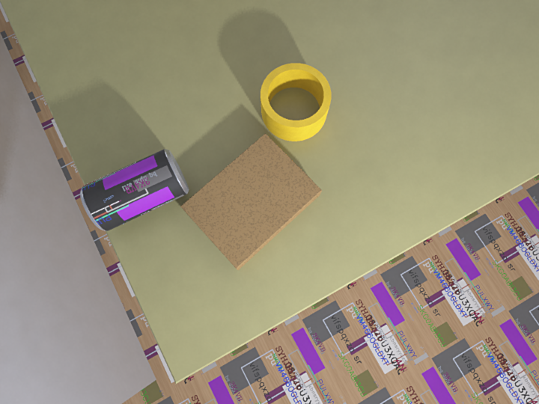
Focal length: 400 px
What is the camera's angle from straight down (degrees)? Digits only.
14
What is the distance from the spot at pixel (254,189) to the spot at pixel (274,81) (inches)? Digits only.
6.1
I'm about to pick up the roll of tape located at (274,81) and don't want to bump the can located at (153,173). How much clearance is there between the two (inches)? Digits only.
5.4
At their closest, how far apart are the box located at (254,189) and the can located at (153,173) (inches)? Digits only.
0.3
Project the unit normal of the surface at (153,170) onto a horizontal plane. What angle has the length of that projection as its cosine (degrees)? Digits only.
88
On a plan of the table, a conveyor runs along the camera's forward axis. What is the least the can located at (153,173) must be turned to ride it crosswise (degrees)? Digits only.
26
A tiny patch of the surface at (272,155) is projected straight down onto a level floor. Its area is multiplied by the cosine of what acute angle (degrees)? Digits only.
0
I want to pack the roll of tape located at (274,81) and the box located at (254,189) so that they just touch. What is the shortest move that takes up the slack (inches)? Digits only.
0.6
